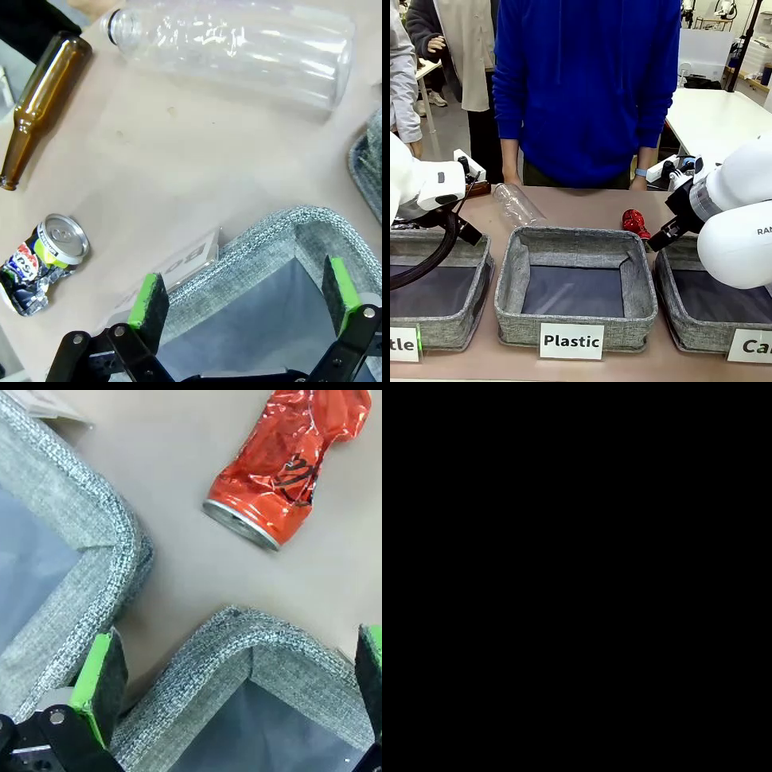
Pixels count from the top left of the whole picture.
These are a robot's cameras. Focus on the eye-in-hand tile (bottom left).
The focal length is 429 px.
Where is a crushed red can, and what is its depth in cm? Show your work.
Location: (291, 448)
Edges: (256, 422), (321, 464)
Size in pixels = sqrt((321 - 256)^2 + (464 - 422)^2) = 77 px
Real size: about 4.5 cm
Distance from the camera = focal length * real size / size in pixels = 429 * 4.5 / 77 = 25.1 cm
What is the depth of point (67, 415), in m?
0.23
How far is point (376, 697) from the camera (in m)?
0.12
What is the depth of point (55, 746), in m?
0.09
